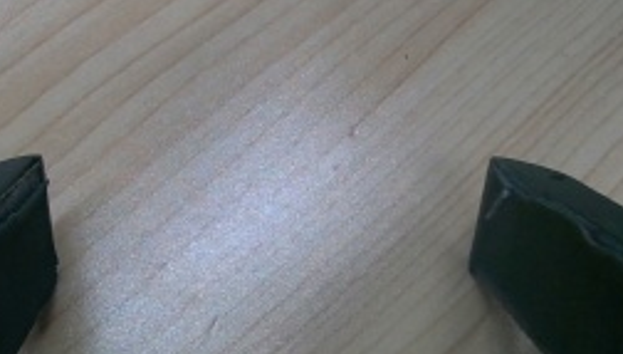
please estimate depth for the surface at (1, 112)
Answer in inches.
4.3 in
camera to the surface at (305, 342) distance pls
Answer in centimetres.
9.8 cm
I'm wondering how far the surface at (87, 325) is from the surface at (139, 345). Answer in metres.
0.010 m
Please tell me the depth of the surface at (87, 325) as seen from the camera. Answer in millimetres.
92 mm
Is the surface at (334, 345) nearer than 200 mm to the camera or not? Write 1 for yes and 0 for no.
1
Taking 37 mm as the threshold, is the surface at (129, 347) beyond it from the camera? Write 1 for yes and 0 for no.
1
